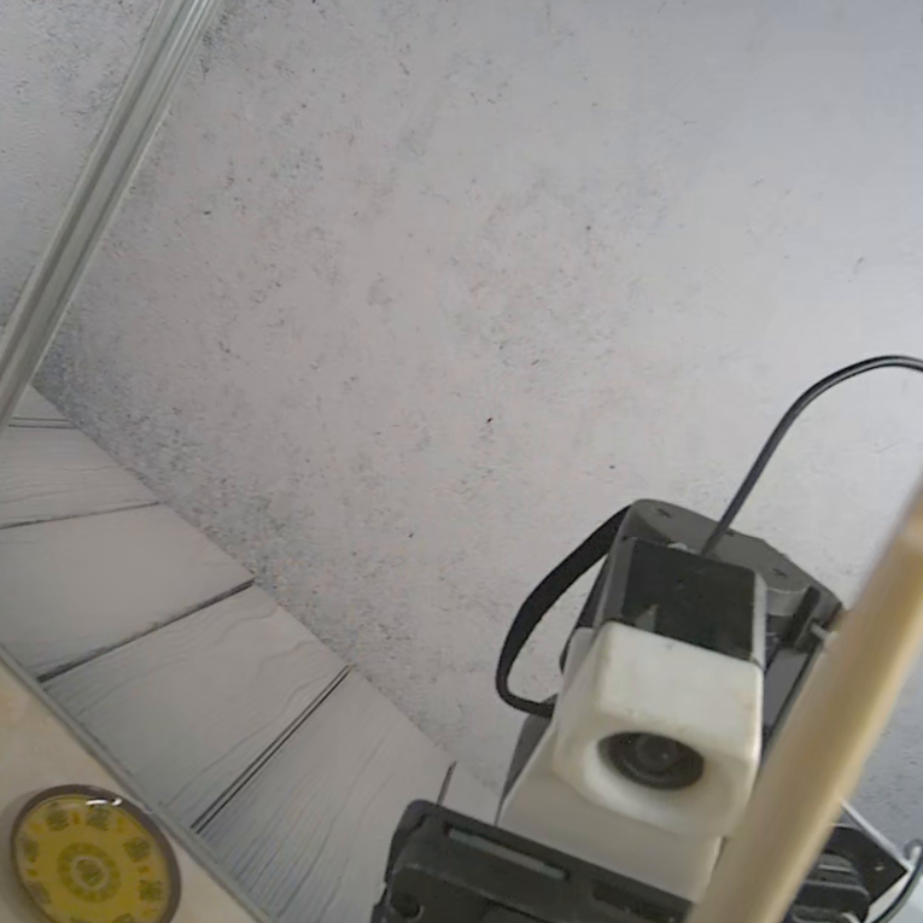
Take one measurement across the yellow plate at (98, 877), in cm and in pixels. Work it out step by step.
True size ≈ 13.0 cm
Edges: (25, 891), (163, 833)
Apparent size = √((163 − 25)² + (891 − 833)²) = 150 px
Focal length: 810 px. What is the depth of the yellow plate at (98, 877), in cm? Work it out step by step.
Distance from the camera = focal length × true size / apparent size = 810 × 13.0 / 150 = 70.2 cm
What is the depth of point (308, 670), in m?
0.786
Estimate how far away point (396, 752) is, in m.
0.761
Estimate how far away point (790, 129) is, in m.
0.626
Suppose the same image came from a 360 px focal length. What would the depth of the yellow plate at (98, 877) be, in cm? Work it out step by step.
Distance from the camera = focal length × true size / apparent size = 360 × 13.0 / 150 = 31.2 cm
